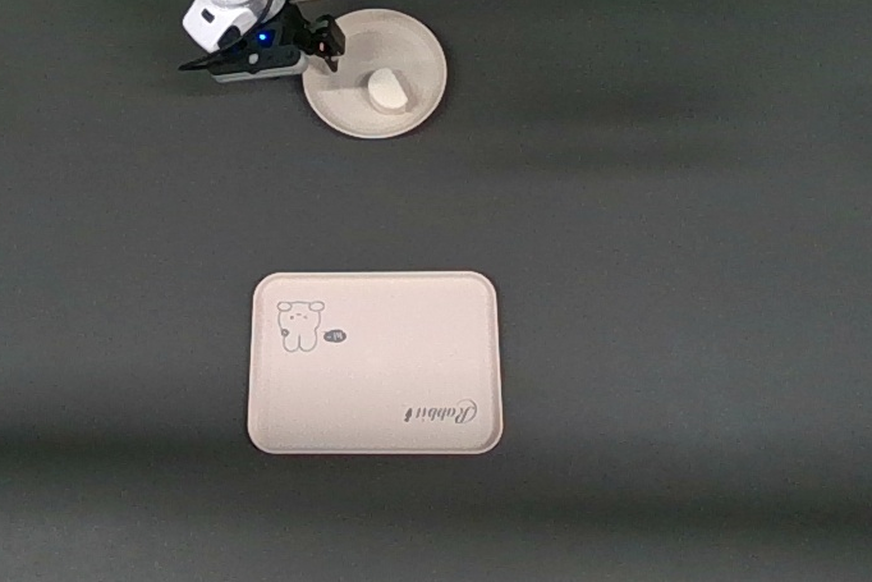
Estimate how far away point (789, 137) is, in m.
1.102
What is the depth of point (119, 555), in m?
0.960
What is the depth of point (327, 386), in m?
1.018
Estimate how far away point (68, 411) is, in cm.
101.9
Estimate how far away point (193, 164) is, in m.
1.128
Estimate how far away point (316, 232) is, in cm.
108.8
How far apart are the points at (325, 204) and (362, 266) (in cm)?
9.8
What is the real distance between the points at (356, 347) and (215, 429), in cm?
19.6
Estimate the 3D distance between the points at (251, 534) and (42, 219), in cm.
48.4
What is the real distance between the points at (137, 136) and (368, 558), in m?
0.614
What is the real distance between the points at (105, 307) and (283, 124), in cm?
33.4
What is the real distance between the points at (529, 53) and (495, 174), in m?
0.189
